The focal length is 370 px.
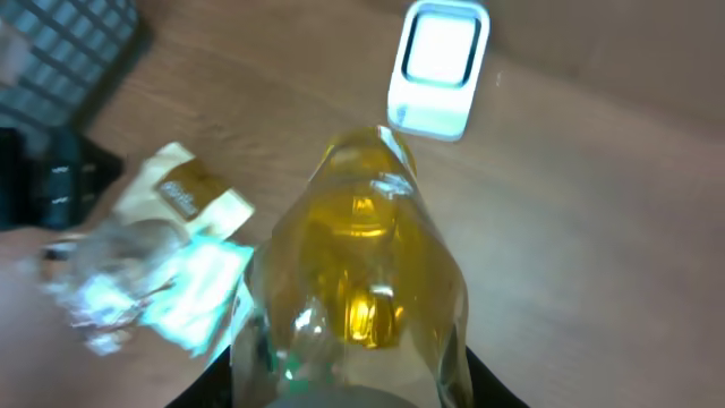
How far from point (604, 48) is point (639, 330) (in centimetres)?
28.6

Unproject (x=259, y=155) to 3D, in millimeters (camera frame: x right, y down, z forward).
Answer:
(-126, -59, 466)

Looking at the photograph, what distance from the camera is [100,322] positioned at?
41.2 cm

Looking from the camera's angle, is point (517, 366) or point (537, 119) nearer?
point (517, 366)

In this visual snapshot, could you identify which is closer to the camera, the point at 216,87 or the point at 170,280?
the point at 170,280

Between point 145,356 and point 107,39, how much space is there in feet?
1.309

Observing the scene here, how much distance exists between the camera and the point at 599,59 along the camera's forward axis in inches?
15.47

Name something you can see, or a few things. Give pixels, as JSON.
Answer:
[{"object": "bottle", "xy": [357, 272]}]

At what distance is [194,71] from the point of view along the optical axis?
519mm

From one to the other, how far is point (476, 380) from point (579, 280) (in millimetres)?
353

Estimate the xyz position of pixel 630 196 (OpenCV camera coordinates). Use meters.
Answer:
(0.289, -0.006, 0.389)

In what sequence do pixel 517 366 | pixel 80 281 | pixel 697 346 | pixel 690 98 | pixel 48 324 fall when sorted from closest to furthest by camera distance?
pixel 517 366 < pixel 697 346 < pixel 690 98 < pixel 80 281 < pixel 48 324

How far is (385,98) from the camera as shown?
464mm

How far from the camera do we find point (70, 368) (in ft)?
1.389

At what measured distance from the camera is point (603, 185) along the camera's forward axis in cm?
39.6

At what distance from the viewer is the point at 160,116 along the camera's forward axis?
19.88 inches

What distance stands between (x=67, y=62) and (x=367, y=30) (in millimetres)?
373

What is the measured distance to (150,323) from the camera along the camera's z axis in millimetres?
411
